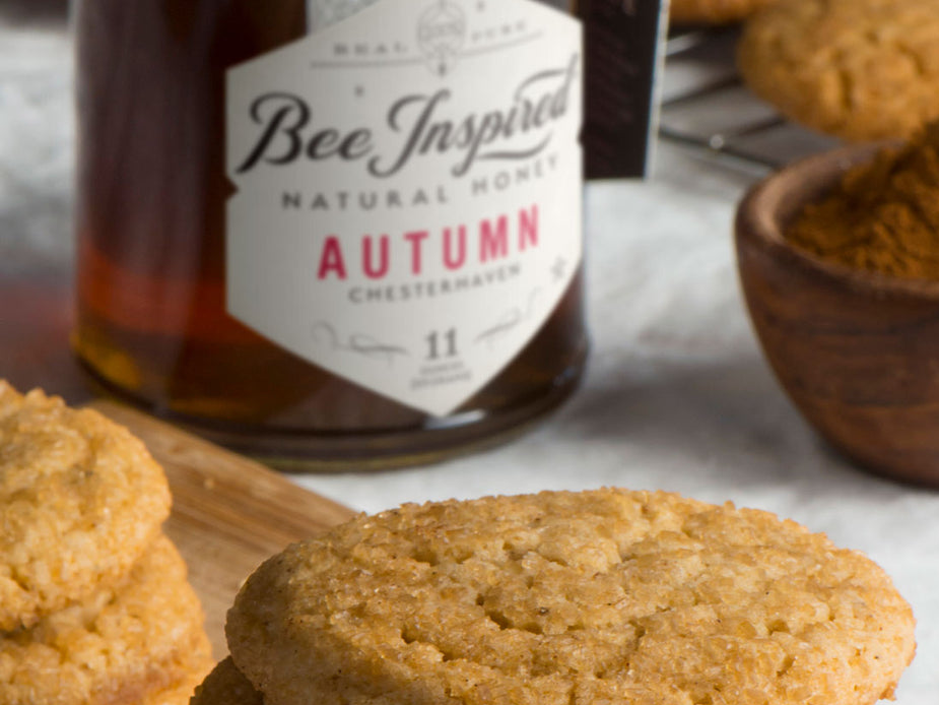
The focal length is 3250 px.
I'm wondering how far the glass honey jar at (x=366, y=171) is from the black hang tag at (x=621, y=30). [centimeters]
7.3 centimeters
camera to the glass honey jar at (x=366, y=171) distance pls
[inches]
17.4 inches
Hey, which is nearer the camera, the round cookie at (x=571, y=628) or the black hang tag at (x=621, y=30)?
the round cookie
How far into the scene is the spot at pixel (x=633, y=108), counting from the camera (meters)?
0.505 meters
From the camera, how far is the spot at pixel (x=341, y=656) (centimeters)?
34.0 centimeters
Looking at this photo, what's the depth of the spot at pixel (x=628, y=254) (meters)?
0.552 meters
